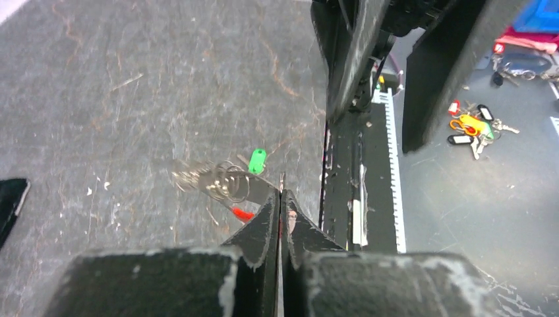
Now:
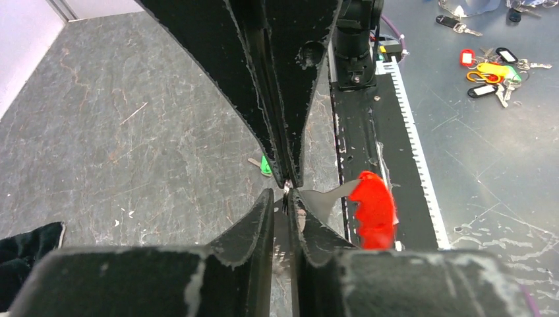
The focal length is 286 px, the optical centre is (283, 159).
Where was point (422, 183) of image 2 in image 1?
[395, 213]
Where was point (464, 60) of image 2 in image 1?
[450, 108]
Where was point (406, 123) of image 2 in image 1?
[390, 154]
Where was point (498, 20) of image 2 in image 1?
[484, 79]
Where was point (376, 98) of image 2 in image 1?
[368, 124]
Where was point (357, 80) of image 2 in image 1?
[354, 103]
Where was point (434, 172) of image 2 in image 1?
[406, 204]
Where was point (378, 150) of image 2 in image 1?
[360, 174]
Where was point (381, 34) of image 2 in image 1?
[384, 66]
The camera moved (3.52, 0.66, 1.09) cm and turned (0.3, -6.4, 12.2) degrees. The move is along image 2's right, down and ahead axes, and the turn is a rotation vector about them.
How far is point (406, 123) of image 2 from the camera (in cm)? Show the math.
In image 1: (390, 154)
Lens distortion: small
Corrected for the turn = (390, 154) rotated by (-0.3, 6.4, -12.2) degrees = (424, 128)
Disparity in x = 424 - 406 = 18 px
Pixels from centre = 424 - 283 = 141 px
Depth = (focal length * move right - pixels from centre * move ahead) / disparity = (286 * 3.52 - 141 * 1.09) / 18 = (1006.72 - 153.69) / 18 = 853.03 / 18 = 47.4 cm
